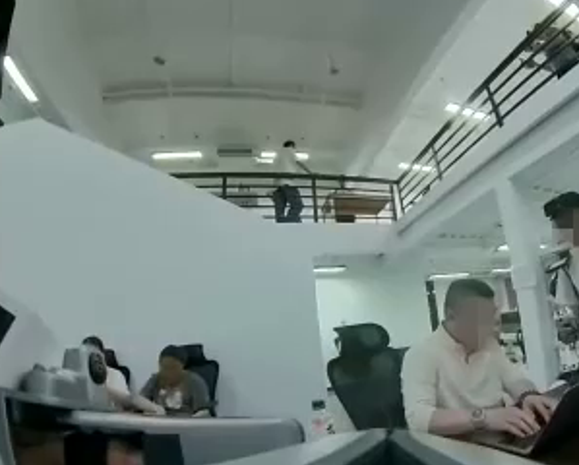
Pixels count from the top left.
> How much distance lies between pixel x=184, y=334 and pixel x=231, y=78, point to point?
(A) 2.58 m
(B) 4.74 m
(C) 8.72 m
(D) 16.04 m
B
> What distance is pixel x=274, y=175 from the camera at?
(A) 4.64 m
(B) 2.14 m
A
> Let me know the depth of pixel x=550, y=59.
(A) 4.12 m
(B) 8.91 m
(C) 1.90 m
C
> what is distance of pixel x=359, y=276 to the camera
(A) 15.05 m
(B) 5.08 m
(C) 8.74 m
B
> Can you tell how far pixel x=184, y=334 is from the camera?
(A) 2.42 m
(B) 4.87 m
(C) 9.83 m
A
> For pixel x=392, y=392 and pixel x=231, y=78, whose distance to the camera is larger?
(A) pixel x=392, y=392
(B) pixel x=231, y=78
B
> Pixel x=539, y=260 is how far from the camera?
(A) 1.13 m
(B) 1.87 m
(C) 0.68 m
B
